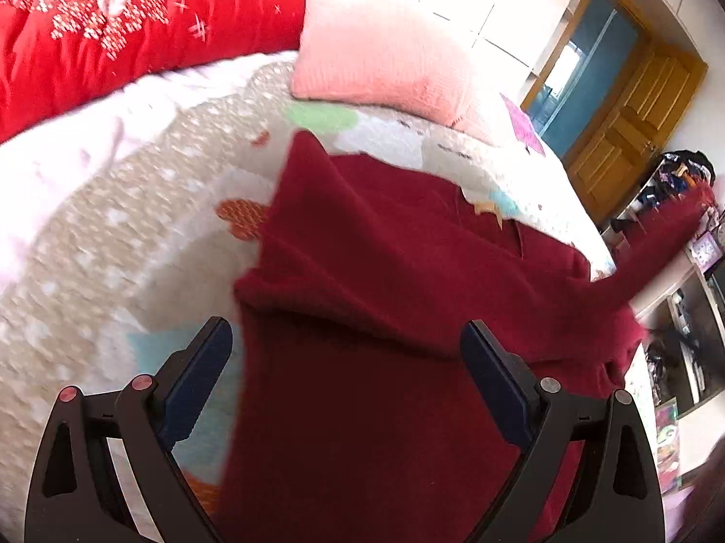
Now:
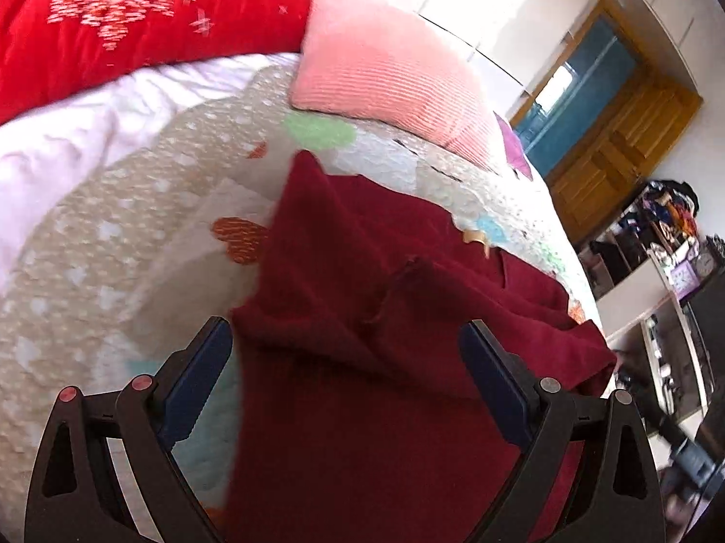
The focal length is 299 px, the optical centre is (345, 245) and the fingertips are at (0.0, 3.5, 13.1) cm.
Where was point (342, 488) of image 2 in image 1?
[346, 465]
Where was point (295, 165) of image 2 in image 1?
[296, 145]
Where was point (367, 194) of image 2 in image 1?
[371, 171]
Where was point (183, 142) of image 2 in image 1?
[187, 136]
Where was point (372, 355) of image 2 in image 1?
[378, 324]
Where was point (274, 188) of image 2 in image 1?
[277, 170]
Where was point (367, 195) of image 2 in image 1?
[371, 172]
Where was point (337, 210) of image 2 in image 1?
[341, 188]
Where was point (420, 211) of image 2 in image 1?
[427, 185]
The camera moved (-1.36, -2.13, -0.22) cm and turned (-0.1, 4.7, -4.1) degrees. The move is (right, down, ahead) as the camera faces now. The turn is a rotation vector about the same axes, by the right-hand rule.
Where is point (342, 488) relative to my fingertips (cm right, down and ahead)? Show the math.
Match in image 1: (346, 465)
Lens distortion: large, but it has little effect on this depth
With the camera's turn undone = (346, 465) rotated by (0.1, -4.7, 4.1) degrees = (306, 464)
Parallax in x = 306 - 342 = -36 px
Pixels from centre = 306 - 345 = -39 px
Depth = (focal length * move right - pixels from centre * move ahead) / parallax = (299 * (-1.36) - (-39) * (-0.22)) / (-36) = (-406.64 - 8.58) / (-36) = -415.22 / (-36) = 11.5 cm
Right of the camera: about -0.2 cm
Down from the camera: about 12.5 cm
From the fingertips = (right, down, depth) - fingertips = (-0.2, 12.5, 11.5) - (0.0, 3.5, 13.1) = (-0.2, 9.0, -1.6) cm
Between the fingers? no
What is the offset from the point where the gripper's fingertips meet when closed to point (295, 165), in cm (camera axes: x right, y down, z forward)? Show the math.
Match in image 1: (296, 145)
Lens distortion: too large to triangulate
Estimated depth: about 21.4 cm
Right of the camera: about -3.7 cm
Down from the camera: about -5.9 cm
From the fingertips = (right, down, depth) - fingertips = (-3.7, -5.9, 21.4) - (0.0, 3.5, 13.1) = (-3.7, -9.4, 8.3) cm
Between the fingers? no
